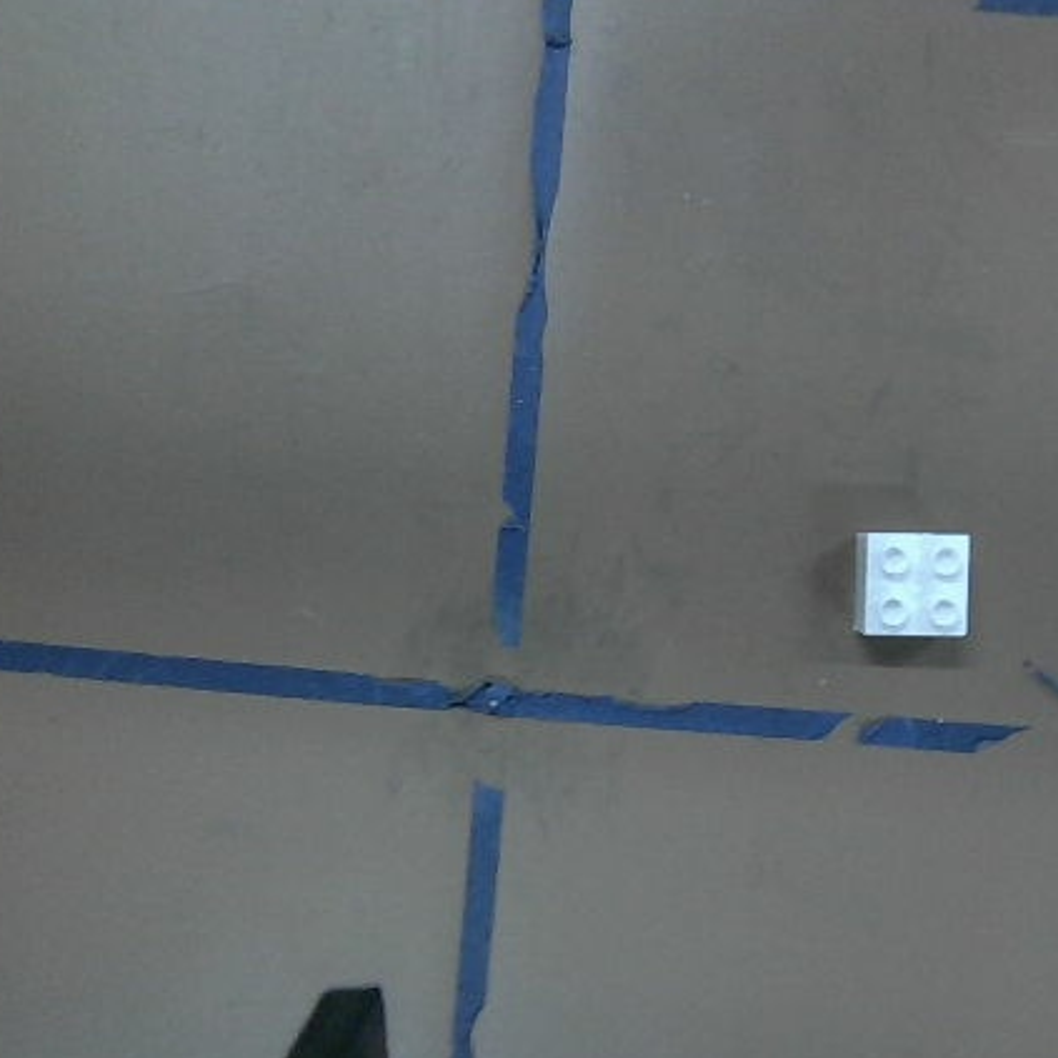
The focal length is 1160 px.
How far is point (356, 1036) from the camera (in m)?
0.13
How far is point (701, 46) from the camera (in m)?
0.37
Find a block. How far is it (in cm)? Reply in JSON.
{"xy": [911, 579], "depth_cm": 35.8}
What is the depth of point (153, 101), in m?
0.37
